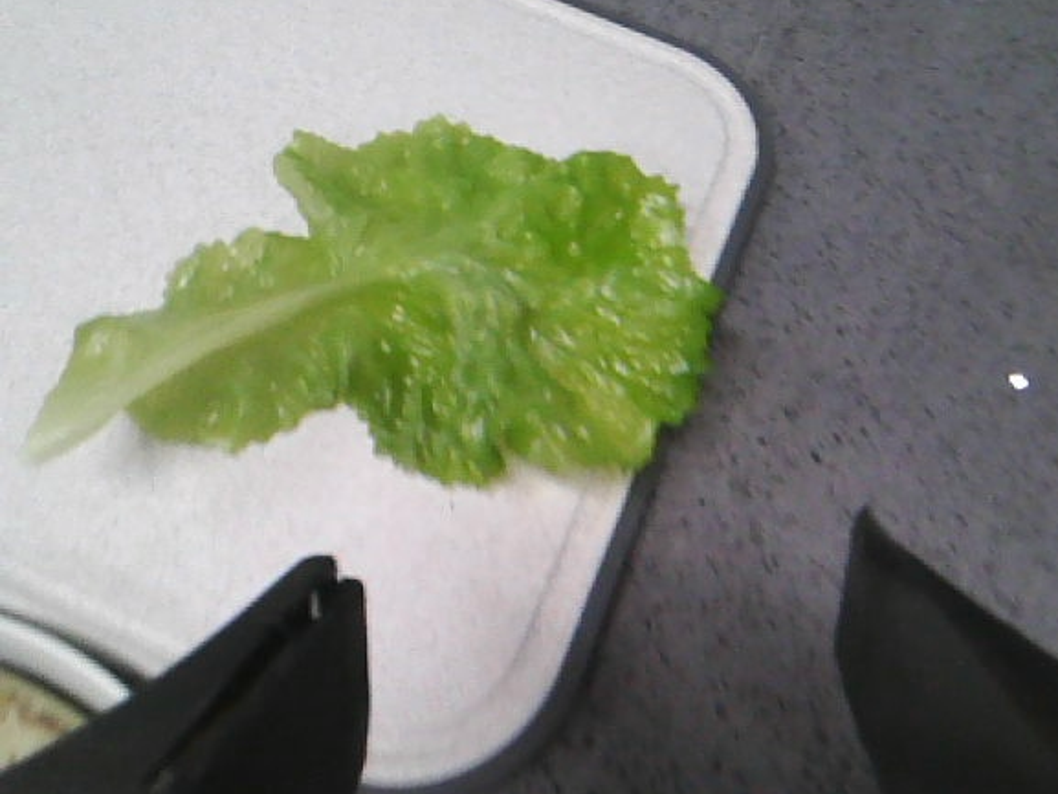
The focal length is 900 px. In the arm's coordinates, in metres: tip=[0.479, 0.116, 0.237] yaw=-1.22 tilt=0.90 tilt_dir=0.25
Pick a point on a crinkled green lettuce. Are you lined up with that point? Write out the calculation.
Crinkled green lettuce: pixel (503, 301)
Going straight down, the gripper lands at: (546, 742)
Gap right in the image: about -0.014 m
Gap up in the image: about 0.100 m
Image right, in the arm's axes = (cos(yaw), sin(yaw)) = (cos(-1.22), sin(-1.22)) = (0.344, -0.939)
Image up, in the arm's axes = (-sin(yaw), cos(yaw)) = (0.939, 0.344)
Move = gap right * image right + gap up * image up = -0.014 * (0.344, -0.939) + 0.100 * (0.939, 0.344) = (0.089, 0.048) m
New position = tip + move = (0.479, 0.116) + (0.089, 0.048) = (0.568, 0.164) m
Length of the move = sqrt(0.089^2 + 0.048^2) = 0.101 m
Lined up (within 0.02 m)? 0.101 >= 0.02, so no
